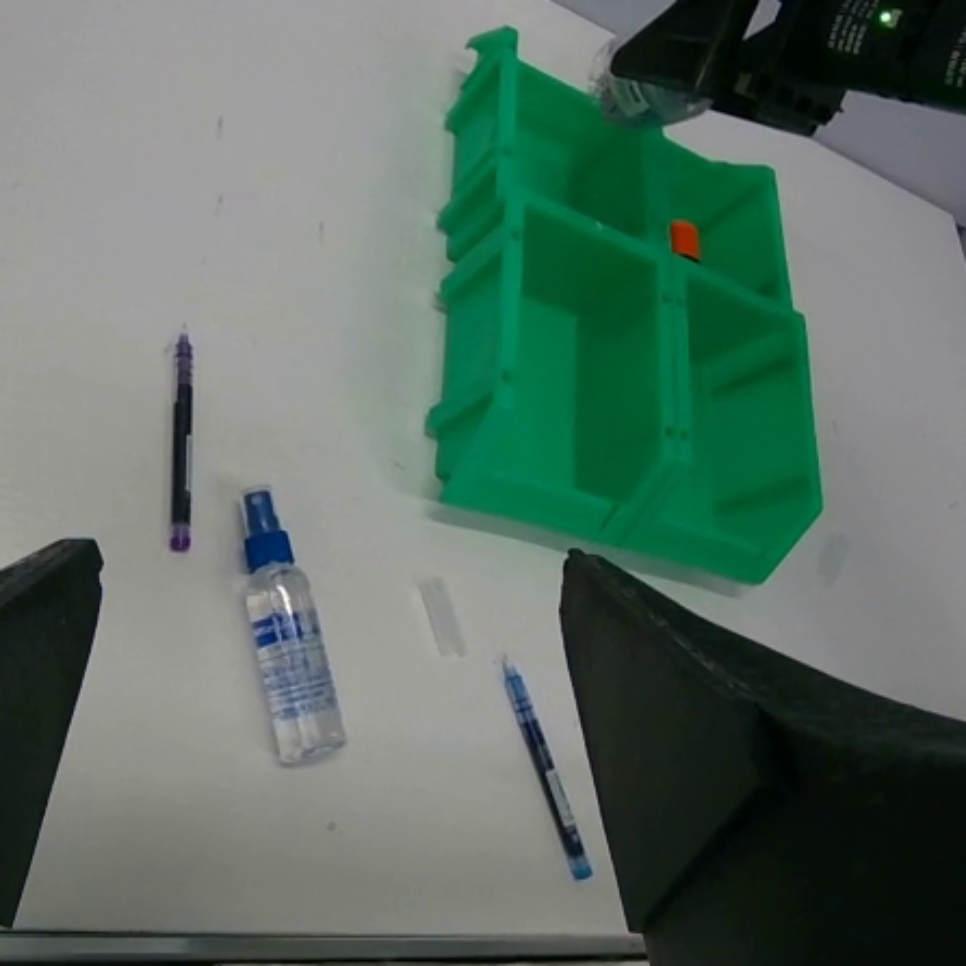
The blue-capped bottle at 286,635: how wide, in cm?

~3.2 cm.

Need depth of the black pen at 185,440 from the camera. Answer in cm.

~42.6 cm.

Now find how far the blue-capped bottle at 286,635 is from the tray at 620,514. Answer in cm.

~21.1 cm.

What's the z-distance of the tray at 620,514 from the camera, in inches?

~19.3 in.

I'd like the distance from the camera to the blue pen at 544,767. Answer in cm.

~46.2 cm.

